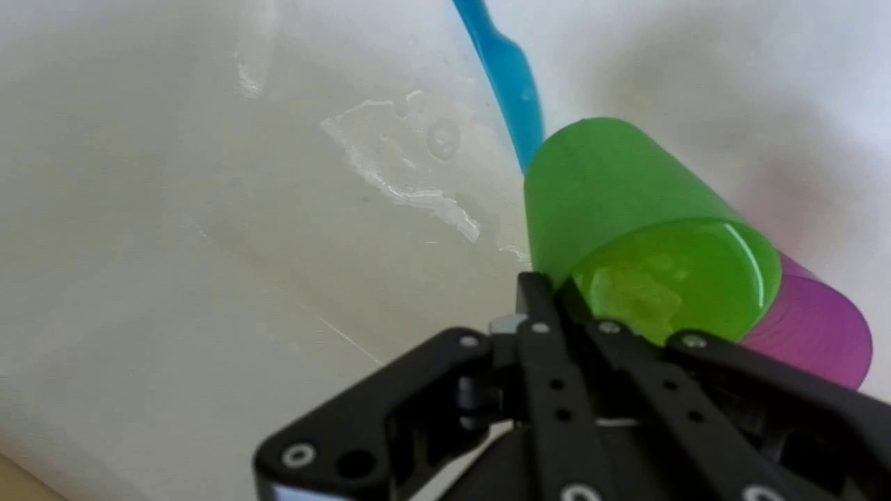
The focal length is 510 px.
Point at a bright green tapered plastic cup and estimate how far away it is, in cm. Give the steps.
Location: (660, 284)
Edge pixels: (534, 156), (746, 331)
Size in the image = √((746 - 534)² + (331 - 156)²) = 275 px
Actual size ≈ 10.1 cm
Distance = focal length × actual size / size in the image = 510 × 10.1 / 275 = 18.7 cm
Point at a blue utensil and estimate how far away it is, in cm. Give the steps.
Location: (502, 56)
Edge pixels: (491, 86), (529, 70)
Size in the image = √((529 - 491)² + (86 - 70)²) = 41 px
Actual size ≈ 2.2 cm
Distance = focal length × actual size / size in the image = 510 × 2.2 / 41 = 27.4 cm
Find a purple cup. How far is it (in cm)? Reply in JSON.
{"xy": [811, 331], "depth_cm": 24.3}
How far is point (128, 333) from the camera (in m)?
0.31
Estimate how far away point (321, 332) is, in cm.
36.9
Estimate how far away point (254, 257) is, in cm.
37.0
